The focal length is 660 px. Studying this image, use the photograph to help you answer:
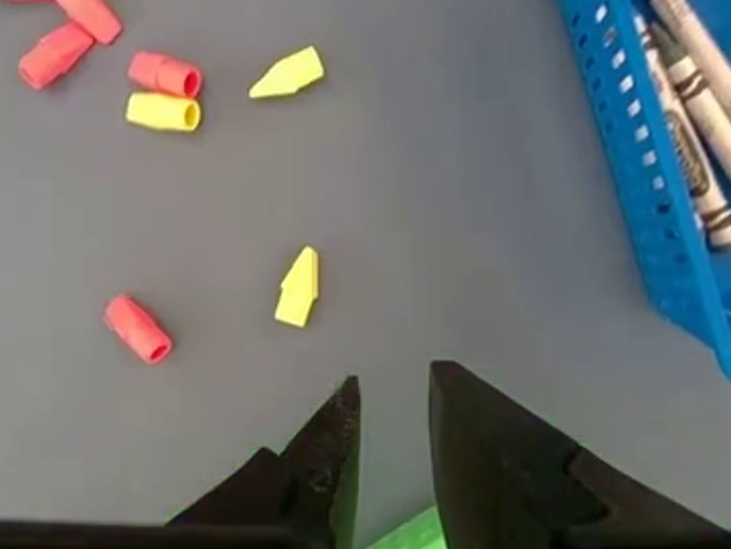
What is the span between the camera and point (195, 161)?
0.22m

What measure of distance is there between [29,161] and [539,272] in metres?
0.18

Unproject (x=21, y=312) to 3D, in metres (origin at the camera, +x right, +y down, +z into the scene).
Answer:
(-0.117, 0.013, 0.213)

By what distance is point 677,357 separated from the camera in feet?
0.74

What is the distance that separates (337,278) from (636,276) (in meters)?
0.10

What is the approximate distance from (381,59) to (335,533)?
186mm

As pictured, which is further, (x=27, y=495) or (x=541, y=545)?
(x=27, y=495)

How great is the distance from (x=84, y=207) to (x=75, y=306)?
1.32 inches

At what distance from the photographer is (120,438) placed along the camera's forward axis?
214mm

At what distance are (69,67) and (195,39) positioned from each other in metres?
0.04

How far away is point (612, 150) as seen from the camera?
0.21 m

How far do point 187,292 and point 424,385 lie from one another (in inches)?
3.34

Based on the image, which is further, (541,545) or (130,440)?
(130,440)

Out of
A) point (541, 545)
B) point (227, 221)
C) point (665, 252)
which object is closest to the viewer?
point (541, 545)

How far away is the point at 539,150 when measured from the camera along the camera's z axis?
22.3 centimetres

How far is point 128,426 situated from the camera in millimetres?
214

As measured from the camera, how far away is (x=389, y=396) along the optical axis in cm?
21.9

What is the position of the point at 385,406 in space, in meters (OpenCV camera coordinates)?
(0.006, 0.044, 0.219)

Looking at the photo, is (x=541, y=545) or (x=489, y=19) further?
(x=489, y=19)

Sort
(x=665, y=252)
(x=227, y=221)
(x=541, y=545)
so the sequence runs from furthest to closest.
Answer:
(x=227, y=221) → (x=665, y=252) → (x=541, y=545)

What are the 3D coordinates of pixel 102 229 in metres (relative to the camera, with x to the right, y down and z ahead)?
(-0.089, -0.015, 0.215)

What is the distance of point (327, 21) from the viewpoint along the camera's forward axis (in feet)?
0.72

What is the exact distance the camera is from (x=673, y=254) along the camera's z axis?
0.624 ft
